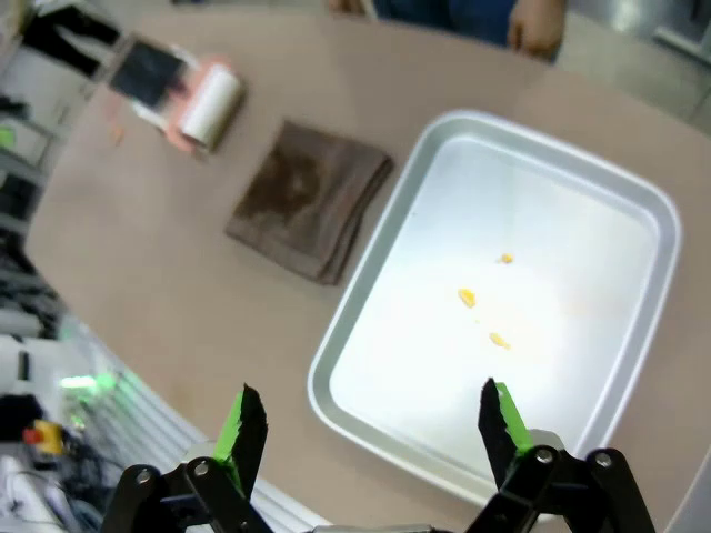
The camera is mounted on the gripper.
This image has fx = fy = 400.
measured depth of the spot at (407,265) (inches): 16.3
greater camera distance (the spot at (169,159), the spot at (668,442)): spot at (169,159)
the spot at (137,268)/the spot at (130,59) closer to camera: spot at (130,59)
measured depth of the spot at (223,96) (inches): 19.3
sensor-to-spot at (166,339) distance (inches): 19.6
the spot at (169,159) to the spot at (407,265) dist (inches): 15.9
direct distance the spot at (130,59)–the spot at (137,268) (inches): 11.8
